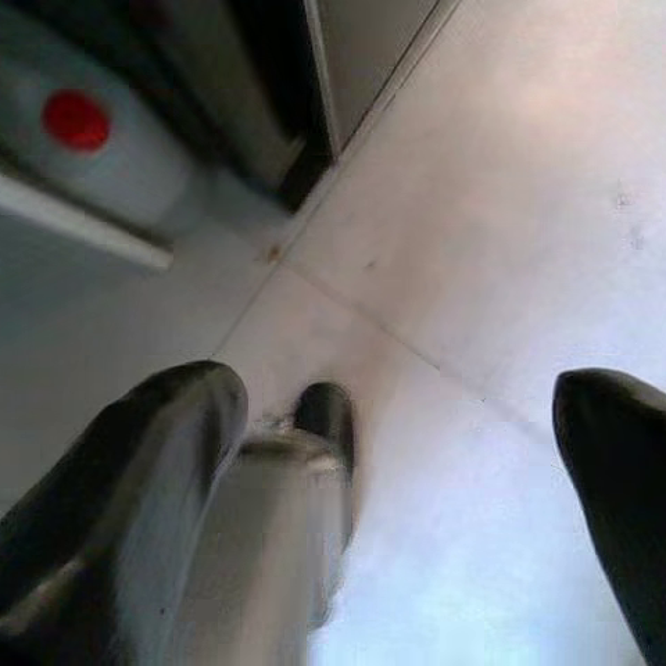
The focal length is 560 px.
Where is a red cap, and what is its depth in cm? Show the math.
Location: (61, 125)
Edges: (58, 140), (96, 102)
Span in the image = √((96 − 58)² + (140 − 102)²) = 54 px
Real span ≈ 4.1 cm
Distance from the camera = focal length × real span / span in the image = 560 × 4.1 / 54 = 42.5 cm
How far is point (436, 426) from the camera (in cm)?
60.9
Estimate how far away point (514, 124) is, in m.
0.61
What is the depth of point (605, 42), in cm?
60.5
